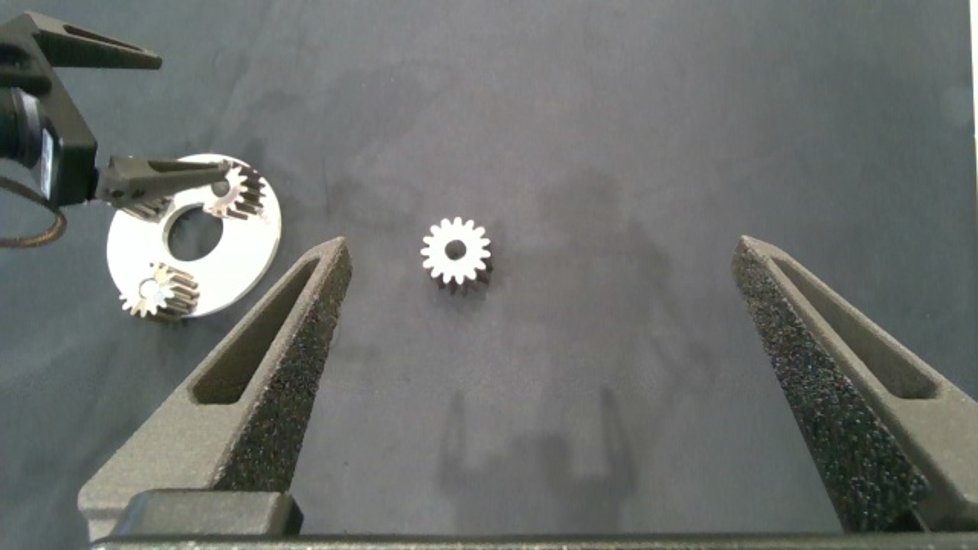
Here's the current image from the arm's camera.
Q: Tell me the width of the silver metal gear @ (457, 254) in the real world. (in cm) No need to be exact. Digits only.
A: 5
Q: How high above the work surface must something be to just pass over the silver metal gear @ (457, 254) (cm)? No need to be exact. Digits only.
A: 3
